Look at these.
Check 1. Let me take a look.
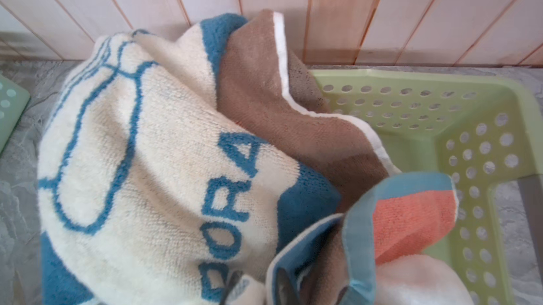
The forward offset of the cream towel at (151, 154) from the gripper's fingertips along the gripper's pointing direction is 4.4 cm.
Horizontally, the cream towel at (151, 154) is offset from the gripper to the left.
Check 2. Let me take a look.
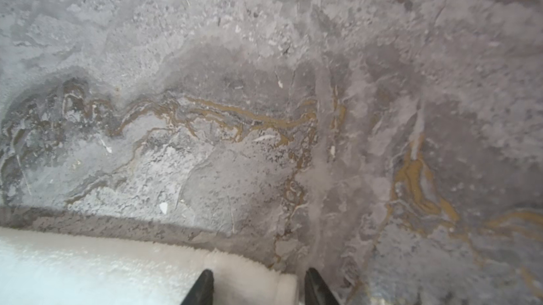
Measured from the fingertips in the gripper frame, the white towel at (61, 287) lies 11.3 cm to the left, 3.3 cm down and 2.1 cm forward.
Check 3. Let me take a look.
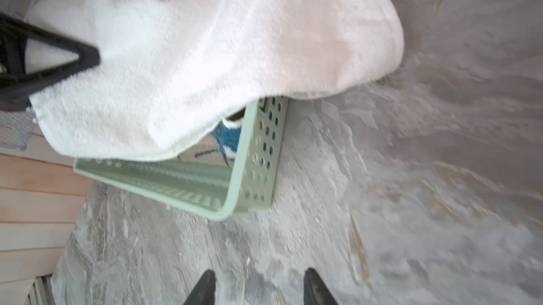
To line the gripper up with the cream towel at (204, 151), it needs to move 6.7 cm to the left.
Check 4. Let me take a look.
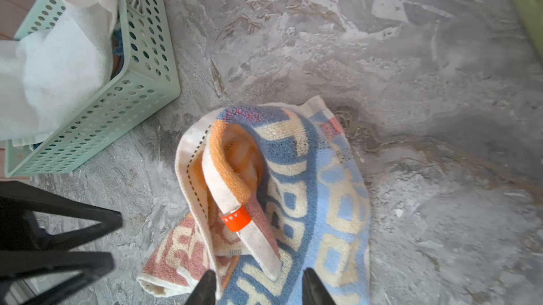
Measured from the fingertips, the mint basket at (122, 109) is 27.8 cm away.
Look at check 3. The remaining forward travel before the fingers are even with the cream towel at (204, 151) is 19.0 cm.
